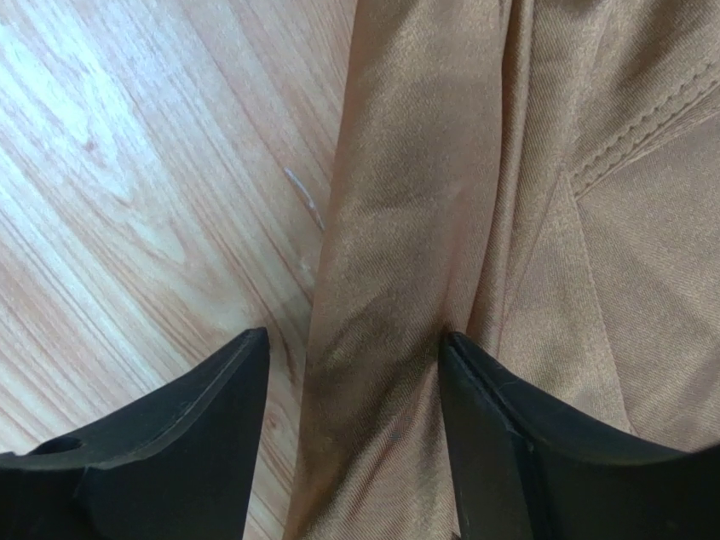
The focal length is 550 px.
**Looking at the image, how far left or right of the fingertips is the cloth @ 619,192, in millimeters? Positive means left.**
-80

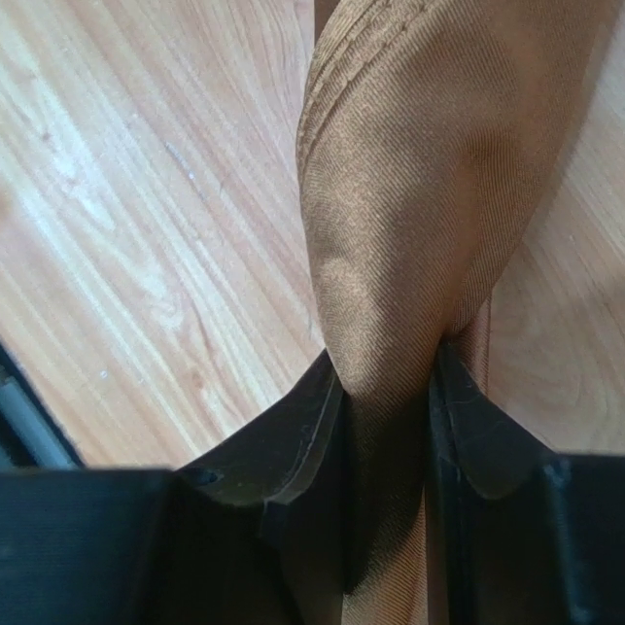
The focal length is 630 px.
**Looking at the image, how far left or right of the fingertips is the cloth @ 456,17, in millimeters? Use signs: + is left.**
-11

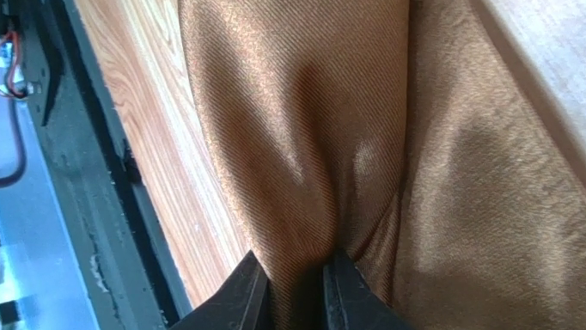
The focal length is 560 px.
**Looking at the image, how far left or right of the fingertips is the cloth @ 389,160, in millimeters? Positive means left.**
-22

